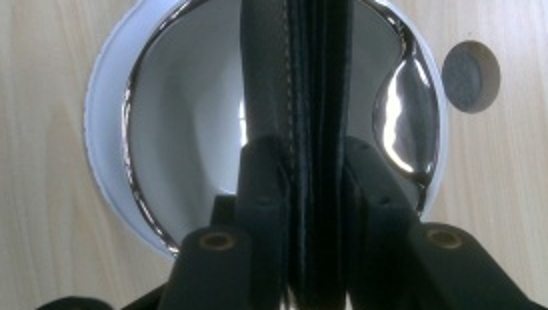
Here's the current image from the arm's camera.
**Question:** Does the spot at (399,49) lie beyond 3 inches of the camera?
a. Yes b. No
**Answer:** a

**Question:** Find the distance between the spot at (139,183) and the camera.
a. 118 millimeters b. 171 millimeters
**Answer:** b

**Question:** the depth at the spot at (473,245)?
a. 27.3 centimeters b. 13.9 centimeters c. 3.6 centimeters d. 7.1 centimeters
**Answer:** d

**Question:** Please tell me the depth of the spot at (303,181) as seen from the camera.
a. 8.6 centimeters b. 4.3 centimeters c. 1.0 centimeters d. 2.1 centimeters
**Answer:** a

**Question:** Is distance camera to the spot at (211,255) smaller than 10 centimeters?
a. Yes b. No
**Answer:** a

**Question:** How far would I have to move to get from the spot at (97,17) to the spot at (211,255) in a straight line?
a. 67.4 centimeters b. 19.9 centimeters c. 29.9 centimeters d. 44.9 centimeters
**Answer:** b

